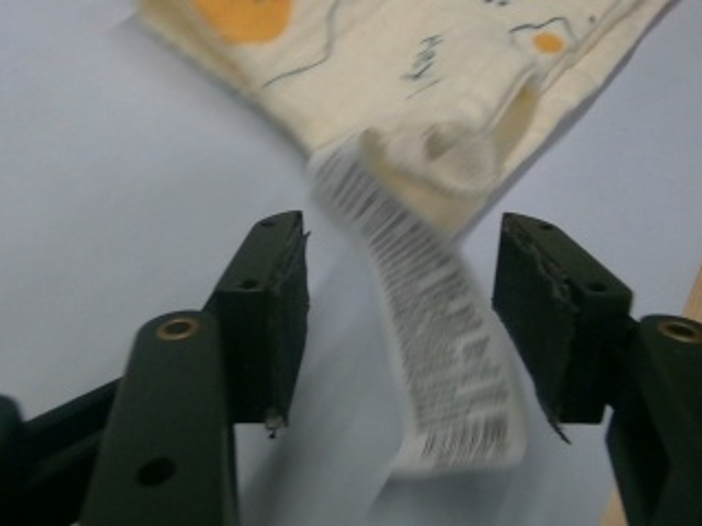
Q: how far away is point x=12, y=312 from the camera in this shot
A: 0.12 m
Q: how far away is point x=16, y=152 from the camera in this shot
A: 0.14 m
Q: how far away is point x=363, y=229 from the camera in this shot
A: 0.12 m
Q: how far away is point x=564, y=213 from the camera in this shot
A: 0.14 m
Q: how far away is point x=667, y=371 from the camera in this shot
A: 0.06 m
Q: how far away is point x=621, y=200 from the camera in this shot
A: 0.15 m
